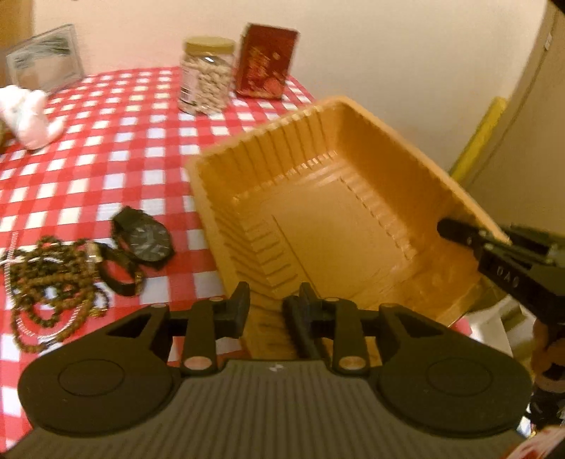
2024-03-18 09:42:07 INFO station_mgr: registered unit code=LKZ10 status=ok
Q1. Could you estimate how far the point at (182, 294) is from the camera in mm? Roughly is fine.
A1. 222

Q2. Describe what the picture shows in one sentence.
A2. A black gripper reaches into a tan plastic container beside a table with a red and white checked cloth, which holds a watch, a heap of beads, a jar and a few other items.

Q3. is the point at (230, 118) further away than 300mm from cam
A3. yes

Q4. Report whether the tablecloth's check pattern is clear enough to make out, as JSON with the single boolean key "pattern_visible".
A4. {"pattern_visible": true}

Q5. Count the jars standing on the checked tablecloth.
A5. One jar.

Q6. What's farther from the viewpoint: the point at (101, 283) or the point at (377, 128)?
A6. point at (377, 128)

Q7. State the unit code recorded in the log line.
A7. The unit code is LKZ10.

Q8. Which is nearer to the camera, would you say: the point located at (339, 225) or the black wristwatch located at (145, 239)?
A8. black wristwatch

